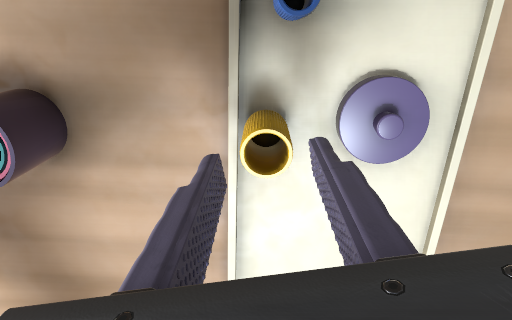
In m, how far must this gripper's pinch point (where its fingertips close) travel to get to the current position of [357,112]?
0.101

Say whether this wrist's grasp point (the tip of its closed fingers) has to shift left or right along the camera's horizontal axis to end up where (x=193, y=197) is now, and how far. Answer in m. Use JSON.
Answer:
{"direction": "left", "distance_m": 0.035}

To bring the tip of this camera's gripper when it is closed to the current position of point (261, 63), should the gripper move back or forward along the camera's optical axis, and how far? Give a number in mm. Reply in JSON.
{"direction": "forward", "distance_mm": 55}

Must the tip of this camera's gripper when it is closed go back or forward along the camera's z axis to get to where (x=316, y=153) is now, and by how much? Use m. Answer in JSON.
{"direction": "back", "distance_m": 0.032}

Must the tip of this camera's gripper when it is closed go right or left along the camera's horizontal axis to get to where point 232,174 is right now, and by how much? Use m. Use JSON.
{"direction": "left", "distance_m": 0.028}

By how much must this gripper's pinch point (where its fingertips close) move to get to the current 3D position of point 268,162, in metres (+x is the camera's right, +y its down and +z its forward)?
(0.003, 0.000, 0.045)

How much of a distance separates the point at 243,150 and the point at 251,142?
0.179ft

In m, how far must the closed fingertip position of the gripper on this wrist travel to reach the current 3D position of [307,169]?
0.096

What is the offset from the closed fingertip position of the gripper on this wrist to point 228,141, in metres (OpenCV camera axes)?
(-0.030, -0.018, 0.072)

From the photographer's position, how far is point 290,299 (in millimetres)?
69

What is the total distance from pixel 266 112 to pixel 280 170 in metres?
0.057

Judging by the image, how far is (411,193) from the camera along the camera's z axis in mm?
302

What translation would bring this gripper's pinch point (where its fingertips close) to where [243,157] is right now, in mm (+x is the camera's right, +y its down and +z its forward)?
(-15, -4, 19)

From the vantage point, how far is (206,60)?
0.894 feet

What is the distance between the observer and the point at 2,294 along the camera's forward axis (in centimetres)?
36.8

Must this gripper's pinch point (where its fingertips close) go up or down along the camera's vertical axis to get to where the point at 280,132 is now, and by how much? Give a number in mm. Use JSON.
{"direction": "up", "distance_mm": 21}

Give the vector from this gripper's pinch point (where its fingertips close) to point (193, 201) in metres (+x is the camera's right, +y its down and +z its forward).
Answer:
(-0.035, 0.016, -0.062)

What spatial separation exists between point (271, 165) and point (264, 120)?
0.034 metres

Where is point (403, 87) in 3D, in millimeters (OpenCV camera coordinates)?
(115, -56, 255)

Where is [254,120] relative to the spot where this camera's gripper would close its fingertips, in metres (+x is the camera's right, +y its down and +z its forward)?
(-0.008, -0.032, 0.039)
